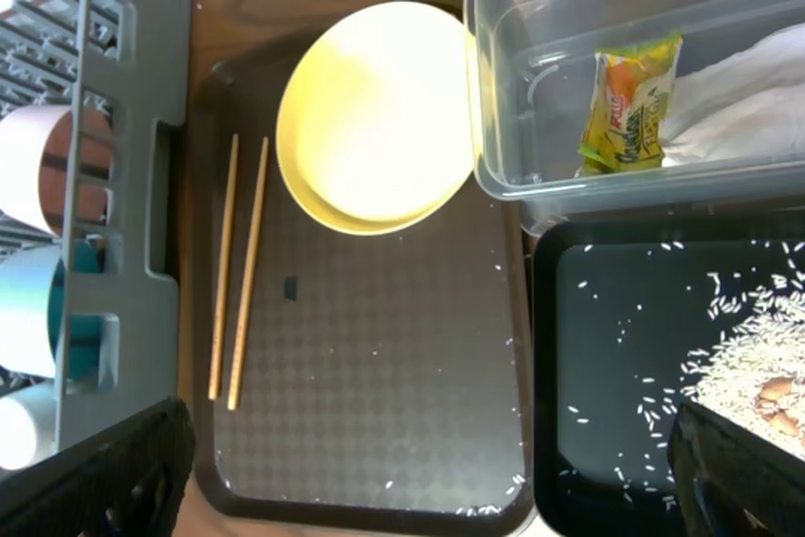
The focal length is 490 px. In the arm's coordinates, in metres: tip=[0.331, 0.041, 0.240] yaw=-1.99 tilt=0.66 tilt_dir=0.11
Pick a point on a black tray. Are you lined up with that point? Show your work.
Black tray: at (594, 370)
Spot straight below the gripper: (562, 365)
Gap right in the image ≈ 0.020 m
Gap up in the image ≈ -0.003 m
Image right, in the arm's axes = (cos(yaw), sin(yaw)) = (cos(-1.99), sin(-1.99)) = (-0.407, -0.913)
Image up, in the arm's axes = (-sin(yaw), cos(yaw)) = (0.913, -0.407)
Move = gap right × image right + gap up × image up = 0.020 × (-0.407, -0.913) + (-0.003) × (0.913, -0.407) = (-0.011, -0.017) m
Target = tip + move = (0.331, 0.041) + (-0.011, -0.017) = (0.320, 0.024) m
Length of the move = √((-0.011)² + (-0.017)²) = 0.02025 m
Lined up (within 0.02 m)? 0.02025 ≥ 0.02, so no
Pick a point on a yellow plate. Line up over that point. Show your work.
Yellow plate: at (374, 140)
Spot straight below the gripper: (562, 365)
Gap right in the image ≈ -0.140 m
Gap up in the image ≈ 0.174 m
Image right, in the arm's axes = (cos(yaw), sin(yaw)) = (cos(-1.99), sin(-1.99)) = (-0.407, -0.913)
Image up, in the arm's axes = (-sin(yaw), cos(yaw)) = (0.913, -0.407)
Move = gap right × image right + gap up × image up = -0.140 × (-0.407, -0.913) + 0.174 × (0.913, -0.407) = (0.216, 0.057) m
Target = tip + move = (0.331, 0.041) + (0.216, 0.057) = (0.547, 0.098) m
Length of the move = √(0.216² + 0.057²) = 0.223 m
Lined up before moving (within 0.02 m)? 0.223 ≥ 0.02, so no
